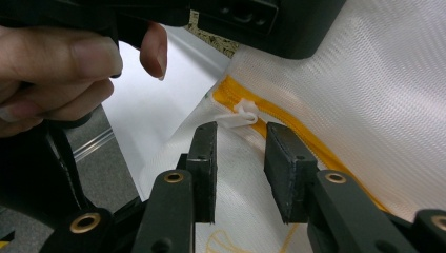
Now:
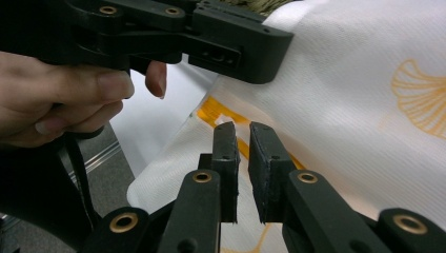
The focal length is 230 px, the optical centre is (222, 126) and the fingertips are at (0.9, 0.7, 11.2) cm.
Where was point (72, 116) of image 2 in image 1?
[46, 100]
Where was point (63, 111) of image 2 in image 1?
[34, 93]
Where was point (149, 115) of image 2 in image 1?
[147, 101]
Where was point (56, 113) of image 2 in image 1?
[25, 95]
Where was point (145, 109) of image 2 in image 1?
[142, 93]
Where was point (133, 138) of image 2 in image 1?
[127, 128]
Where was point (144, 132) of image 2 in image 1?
[141, 122]
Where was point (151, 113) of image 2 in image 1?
[150, 99]
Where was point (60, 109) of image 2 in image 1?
[31, 90]
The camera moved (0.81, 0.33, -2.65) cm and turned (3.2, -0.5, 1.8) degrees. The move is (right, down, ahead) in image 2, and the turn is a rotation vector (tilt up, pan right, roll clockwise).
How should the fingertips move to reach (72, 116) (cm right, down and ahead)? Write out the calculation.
Match in image 1: (46, 100)
Lens distortion: small
With the camera's turn undone = (46, 100) rotated by (-3.2, 0.5, -1.8) degrees = (49, 119)
Parallax in x = 49 − 72 = -23 px
Pixels from centre = 49 − 222 = -173 px
Depth = (focal length × move right − pixels from centre × move ahead) ÷ parallax = (230 × 0.81 − (-173) × (-2.65)) ÷ (-23) = (186.3 − 458.45) ÷ (-23) = -272.15 ÷ (-23) = 11.8 cm
Right of the camera = (x − centre x) × depth ÷ focal length = (72 − 222) × 11.8 ÷ 230 = -7.7 cm
Down from the camera = (y − centre y) × depth ÷ focal length = (116 − 126) × 11.8 ÷ 230 = -0.5 cm
From the fingertips = (right, down, depth) − fingertips = (-7.7, -0.5, 11.8) − (0.9, 0.7, 11.2) = (-8.6, -1.2, 0.6) cm
Is that point where the fingertips would close? no
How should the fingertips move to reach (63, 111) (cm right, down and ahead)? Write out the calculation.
Match in image 1: (34, 93)
Lens distortion: small
With the camera's turn undone = (34, 93) rotated by (-3.2, 0.5, -1.8) degrees = (38, 112)
Parallax in x = 38 − 63 = -25 px
Pixels from centre = 38 − 222 = -184 px
Depth = (focal length × move right − pixels from centre × move ahead) ÷ parallax = (230 × 0.81 − (-184) × (-2.65)) ÷ (-25) = (186.3 − 487.6) ÷ (-25) = -301.3 ÷ (-25) = 12.1 cm
Right of the camera = (x − centre x) × depth ÷ focal length = (63 − 222) × 12.1 ÷ 230 = -8.4 cm
Down from the camera = (y − centre y) × depth ÷ focal length = (111 − 126) × 12.1 ÷ 230 = -0.8 cm
From the fingertips = (right, down, depth) − fingertips = (-8.4, -0.8, 12.1) − (0.9, 0.7, 11.2) = (-9.3, -1.5, 0.9) cm
Is that point where the fingertips would close? no
